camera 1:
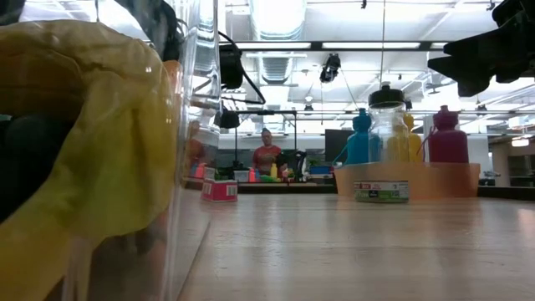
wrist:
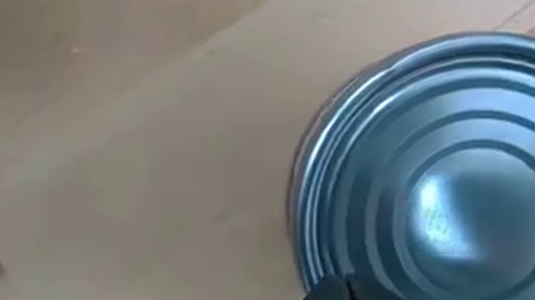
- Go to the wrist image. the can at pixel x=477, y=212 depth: 12 centimeters
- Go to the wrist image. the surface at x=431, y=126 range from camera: 12 centimeters
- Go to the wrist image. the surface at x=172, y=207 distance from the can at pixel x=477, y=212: 8 centimeters
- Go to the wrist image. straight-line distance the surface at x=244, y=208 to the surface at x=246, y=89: 3 centimeters
